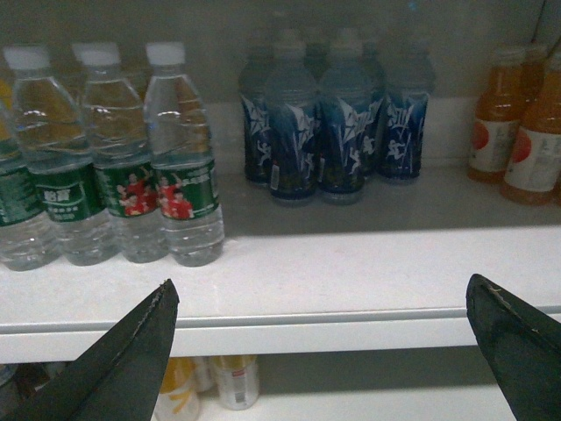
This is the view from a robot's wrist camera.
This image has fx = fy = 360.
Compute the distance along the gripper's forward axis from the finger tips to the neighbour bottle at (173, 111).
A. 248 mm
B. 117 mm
A
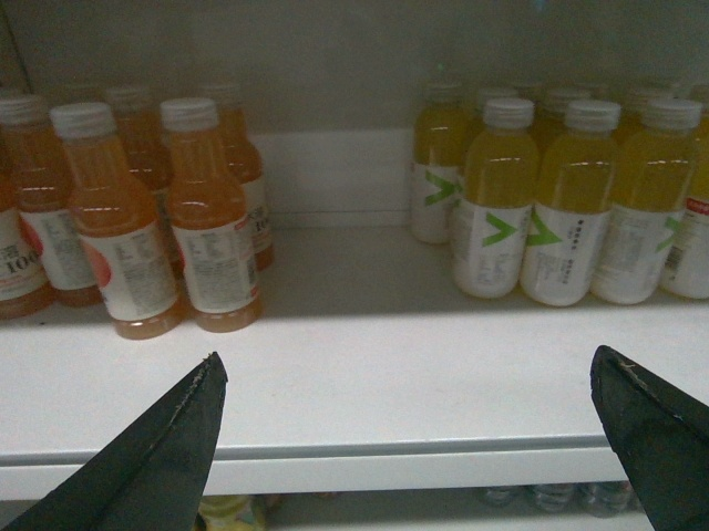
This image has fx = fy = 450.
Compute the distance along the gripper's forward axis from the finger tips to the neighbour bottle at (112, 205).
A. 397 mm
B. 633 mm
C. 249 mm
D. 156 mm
C
